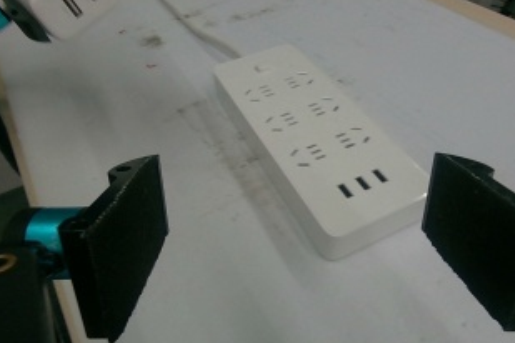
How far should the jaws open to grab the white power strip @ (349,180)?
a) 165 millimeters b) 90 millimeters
b
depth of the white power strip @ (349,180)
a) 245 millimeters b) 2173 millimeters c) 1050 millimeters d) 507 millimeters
a
